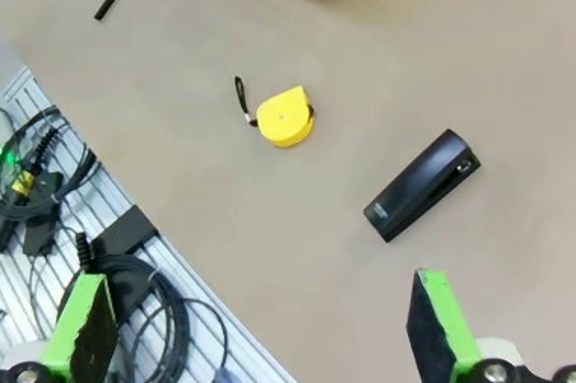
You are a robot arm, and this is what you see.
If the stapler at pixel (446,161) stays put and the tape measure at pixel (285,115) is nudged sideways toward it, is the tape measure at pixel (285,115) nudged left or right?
Right.
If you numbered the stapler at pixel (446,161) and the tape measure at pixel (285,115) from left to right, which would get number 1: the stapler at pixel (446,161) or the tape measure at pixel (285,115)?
The tape measure.
